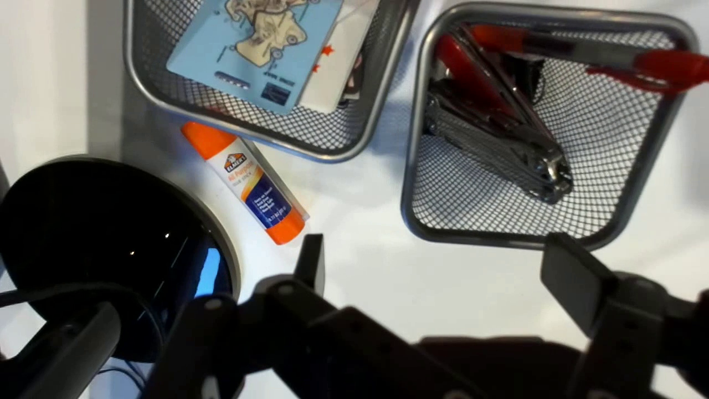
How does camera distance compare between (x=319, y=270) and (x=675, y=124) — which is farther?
(x=675, y=124)

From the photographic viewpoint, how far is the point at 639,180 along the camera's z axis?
0.533 feet

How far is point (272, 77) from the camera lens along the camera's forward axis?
17.1 centimetres

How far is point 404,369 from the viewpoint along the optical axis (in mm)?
77

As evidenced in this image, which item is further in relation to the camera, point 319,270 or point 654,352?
point 319,270

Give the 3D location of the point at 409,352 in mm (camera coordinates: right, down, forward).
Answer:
(11, 31, 83)

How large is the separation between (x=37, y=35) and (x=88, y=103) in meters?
0.046

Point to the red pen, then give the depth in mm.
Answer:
(587, 53), 166 mm

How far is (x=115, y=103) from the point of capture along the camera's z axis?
27.2cm

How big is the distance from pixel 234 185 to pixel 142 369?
0.832 ft

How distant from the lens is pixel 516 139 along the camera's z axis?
20.0cm

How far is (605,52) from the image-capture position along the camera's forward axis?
0.159 m

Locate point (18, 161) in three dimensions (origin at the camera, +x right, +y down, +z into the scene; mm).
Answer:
(-249, -30, 299)

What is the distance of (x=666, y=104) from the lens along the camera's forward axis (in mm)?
150

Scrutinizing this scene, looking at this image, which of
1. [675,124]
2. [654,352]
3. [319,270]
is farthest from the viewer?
[675,124]

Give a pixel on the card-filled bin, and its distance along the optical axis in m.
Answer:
(311, 130), 0.172 m

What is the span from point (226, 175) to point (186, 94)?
10.8cm

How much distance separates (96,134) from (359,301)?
23.4 centimetres

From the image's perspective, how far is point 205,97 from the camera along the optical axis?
16.6 centimetres
